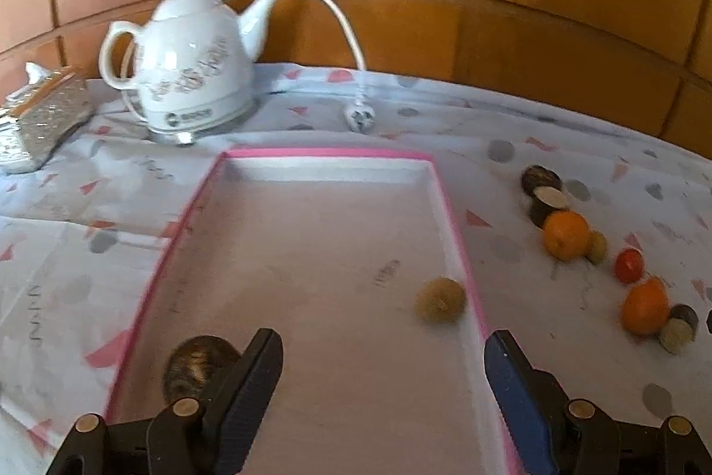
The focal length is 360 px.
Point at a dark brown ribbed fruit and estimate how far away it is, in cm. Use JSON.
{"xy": [195, 360], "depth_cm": 15.3}
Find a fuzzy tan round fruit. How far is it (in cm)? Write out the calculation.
Position in the image: (440, 299)
Edges: (435, 325), (447, 277)
Apparent span = sqrt((447 - 435)^2 + (325 - 277)^2) = 49 px
Actual span: about 3.0 cm
Distance = focal length * actual span / apparent span = 360 * 3.0 / 49 = 22.0 cm
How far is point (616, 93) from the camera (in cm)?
46.2
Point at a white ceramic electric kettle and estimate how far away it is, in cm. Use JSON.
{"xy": [189, 60], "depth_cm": 31.5}
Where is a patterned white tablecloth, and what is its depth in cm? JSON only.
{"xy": [593, 132], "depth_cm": 48.4}
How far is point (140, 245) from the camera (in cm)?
24.7
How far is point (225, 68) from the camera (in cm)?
34.5
